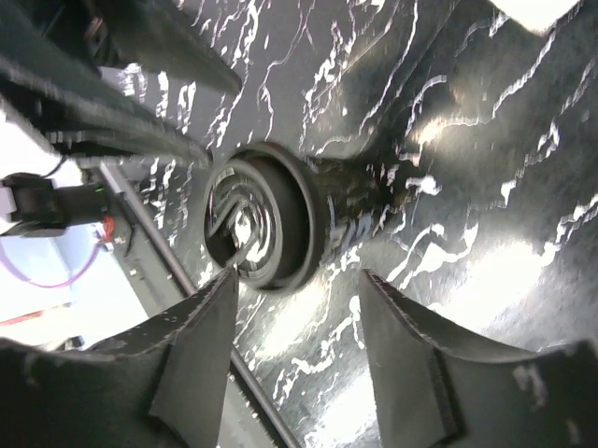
(1) Range to the spot at (61, 132)?
Solution: 17.7 centimetres.
(2) Find which of the spot at (78, 179) and the cup at (280, 219) lies farther from the camera.
Solution: The spot at (78, 179).
(3) How far is the spot at (33, 86) from me, looking through this camera?
Solution: 14.1 centimetres.
(4) Tell which is farther away: the spot at (278, 304) or the spot at (100, 282).
Solution: The spot at (100, 282).
(5) Range to the spot at (447, 111)?
Solution: 22.0 centimetres.
(6) What is the depth value of the spot at (444, 185)?
Solution: 22.9 centimetres.
